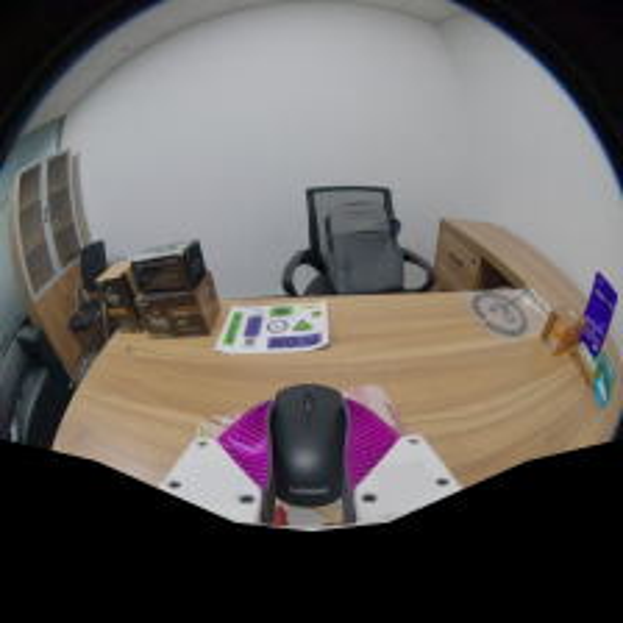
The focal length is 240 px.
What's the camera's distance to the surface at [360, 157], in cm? Roughly 126.0cm.
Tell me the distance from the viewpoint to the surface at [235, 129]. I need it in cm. 115.4cm or so.
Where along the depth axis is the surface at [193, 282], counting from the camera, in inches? Approximately 15.2in.
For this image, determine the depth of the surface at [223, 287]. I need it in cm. Roughly 179.0cm.
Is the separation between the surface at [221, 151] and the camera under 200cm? yes
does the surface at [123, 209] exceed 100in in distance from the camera no
